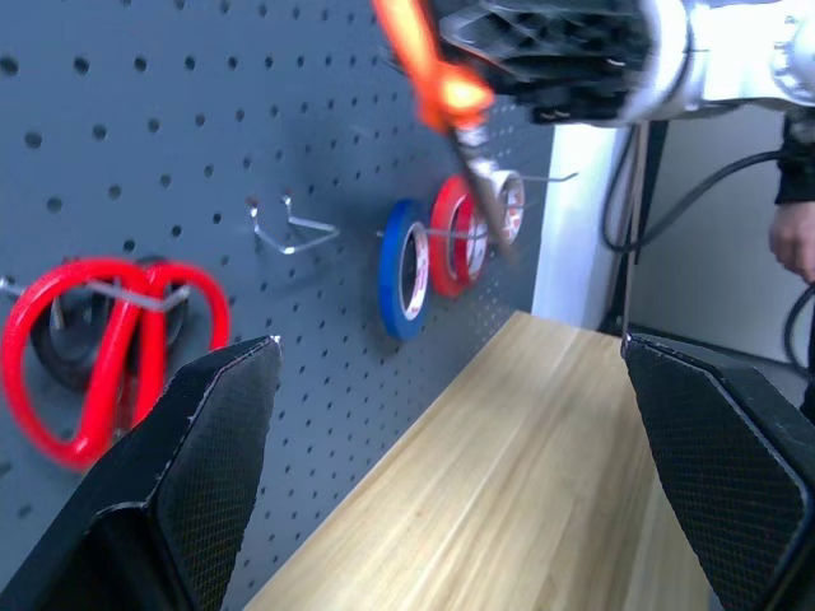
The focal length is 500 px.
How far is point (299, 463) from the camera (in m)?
0.371
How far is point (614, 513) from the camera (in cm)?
43.3
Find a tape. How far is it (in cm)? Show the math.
Location: (400, 308)
Endpoints: (403, 200), (403, 339)
Size in pixels = 339 - 200 = 139 px
Actual size ≈ 11.6 cm
Distance = focal length · actual size / size in pixels = 500 · 11.6 / 139 = 41.7 cm
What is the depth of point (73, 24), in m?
0.179
